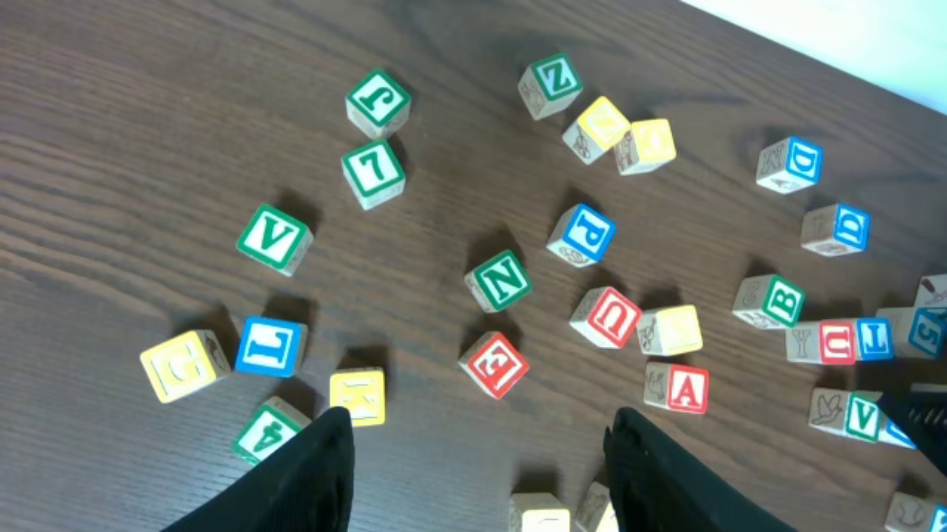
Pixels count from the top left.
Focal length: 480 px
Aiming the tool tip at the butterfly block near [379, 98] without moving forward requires 6.1 centimeters left and 3.5 centimeters up.
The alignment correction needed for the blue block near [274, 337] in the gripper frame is 11.3 centimeters left and 8.2 centimeters down.
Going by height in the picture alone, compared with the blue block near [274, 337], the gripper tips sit lower.
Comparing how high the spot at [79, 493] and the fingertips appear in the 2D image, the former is lower.
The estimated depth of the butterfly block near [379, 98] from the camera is 29.9 centimeters.
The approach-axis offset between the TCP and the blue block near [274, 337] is 15.2 centimeters.
